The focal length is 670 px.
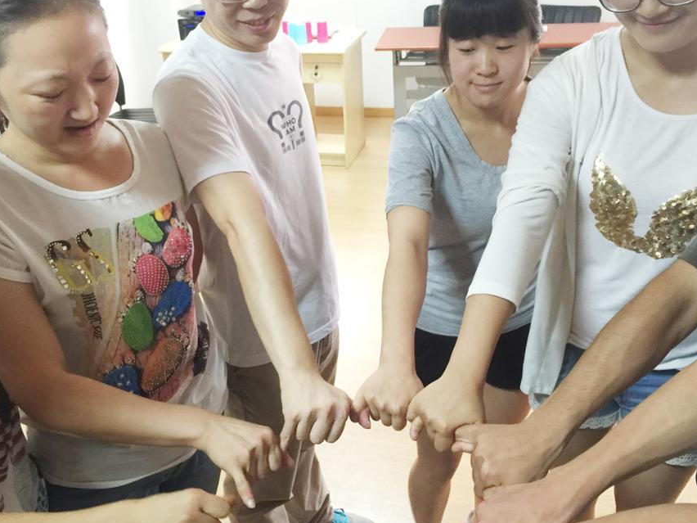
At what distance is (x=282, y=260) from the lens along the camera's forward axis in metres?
1.14

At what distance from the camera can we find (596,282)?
3.80 feet

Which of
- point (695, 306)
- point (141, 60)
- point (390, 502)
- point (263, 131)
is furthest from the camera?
point (141, 60)

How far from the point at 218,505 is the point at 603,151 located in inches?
31.3

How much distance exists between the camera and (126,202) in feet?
3.41

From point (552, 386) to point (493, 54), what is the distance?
638 mm

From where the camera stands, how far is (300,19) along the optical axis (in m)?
5.23

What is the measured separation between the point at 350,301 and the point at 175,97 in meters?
2.01

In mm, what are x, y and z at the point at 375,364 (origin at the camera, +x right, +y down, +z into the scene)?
(106, 411, 2664)

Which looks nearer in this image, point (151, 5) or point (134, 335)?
point (134, 335)

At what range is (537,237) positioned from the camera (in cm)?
110

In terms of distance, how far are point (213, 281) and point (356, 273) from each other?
1.99 meters

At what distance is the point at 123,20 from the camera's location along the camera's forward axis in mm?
4497

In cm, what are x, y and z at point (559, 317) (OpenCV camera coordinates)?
(39, 10, 122)

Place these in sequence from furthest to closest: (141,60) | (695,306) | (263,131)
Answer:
1. (141,60)
2. (263,131)
3. (695,306)

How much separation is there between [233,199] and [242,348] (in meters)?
0.39

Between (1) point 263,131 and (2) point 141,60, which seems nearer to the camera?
(1) point 263,131

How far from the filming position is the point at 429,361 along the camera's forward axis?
149 cm

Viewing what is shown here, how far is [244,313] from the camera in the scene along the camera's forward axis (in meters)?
1.36

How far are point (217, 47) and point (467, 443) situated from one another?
85 cm

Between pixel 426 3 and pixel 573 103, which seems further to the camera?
pixel 426 3

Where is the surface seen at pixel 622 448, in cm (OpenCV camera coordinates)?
(36, 25, 88)

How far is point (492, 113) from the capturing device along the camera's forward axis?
1.31m
